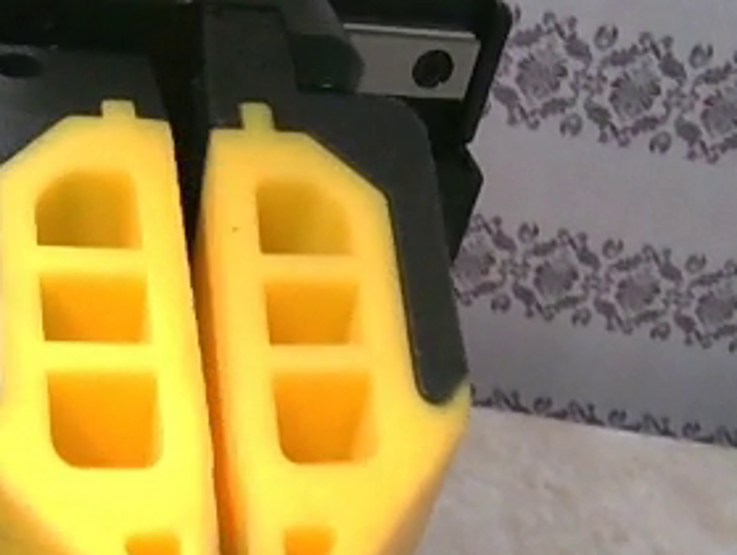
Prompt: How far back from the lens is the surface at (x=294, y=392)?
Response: 10.3 centimetres

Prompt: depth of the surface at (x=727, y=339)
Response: 78.1 centimetres

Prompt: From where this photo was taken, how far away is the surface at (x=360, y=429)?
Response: 10.6 centimetres

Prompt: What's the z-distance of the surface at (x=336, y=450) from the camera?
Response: 10.8 centimetres

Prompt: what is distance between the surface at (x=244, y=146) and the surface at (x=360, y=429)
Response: 3.4 centimetres

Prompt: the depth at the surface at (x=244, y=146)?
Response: 11.6 centimetres

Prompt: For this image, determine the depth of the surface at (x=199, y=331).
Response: 11.0 centimetres

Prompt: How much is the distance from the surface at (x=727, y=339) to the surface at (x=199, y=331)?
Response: 72.6 centimetres

